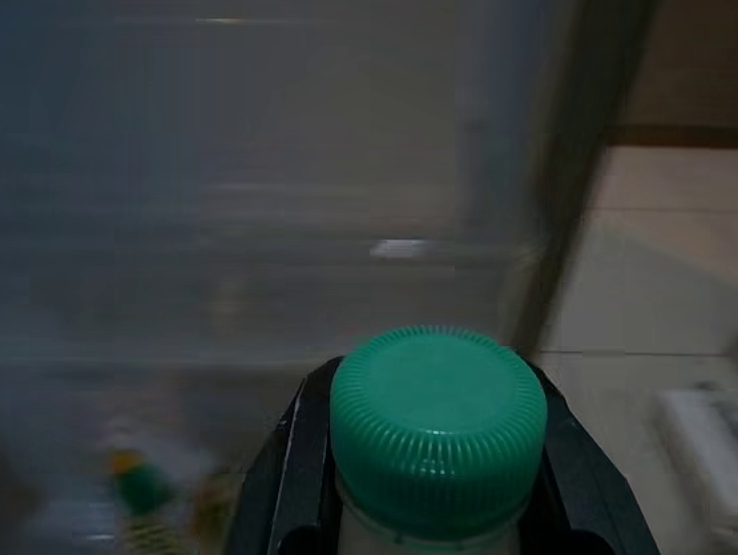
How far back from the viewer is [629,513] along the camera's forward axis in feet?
0.223

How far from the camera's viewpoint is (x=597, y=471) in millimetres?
72

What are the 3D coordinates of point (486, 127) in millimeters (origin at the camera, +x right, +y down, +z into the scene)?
(55, -71, 257)

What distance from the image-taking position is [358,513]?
0.227ft

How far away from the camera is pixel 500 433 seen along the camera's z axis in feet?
0.208

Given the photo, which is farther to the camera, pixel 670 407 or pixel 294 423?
pixel 670 407

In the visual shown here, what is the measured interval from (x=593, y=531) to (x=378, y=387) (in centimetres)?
3.1

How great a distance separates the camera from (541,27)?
0.770 ft

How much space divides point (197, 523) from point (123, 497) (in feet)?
0.149

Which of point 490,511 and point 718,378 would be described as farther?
point 718,378

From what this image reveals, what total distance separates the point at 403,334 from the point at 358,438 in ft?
0.066

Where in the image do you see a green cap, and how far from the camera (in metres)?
(436, 422), 0.064 metres

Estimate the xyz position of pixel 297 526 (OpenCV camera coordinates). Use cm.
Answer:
(-0.9, 3.0, 6.6)

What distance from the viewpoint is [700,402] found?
2.830 feet

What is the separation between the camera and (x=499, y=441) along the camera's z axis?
0.063 m

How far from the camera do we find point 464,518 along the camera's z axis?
0.209ft

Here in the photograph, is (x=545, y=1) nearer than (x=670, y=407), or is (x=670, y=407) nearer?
(x=545, y=1)

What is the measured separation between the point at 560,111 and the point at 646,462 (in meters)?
0.797
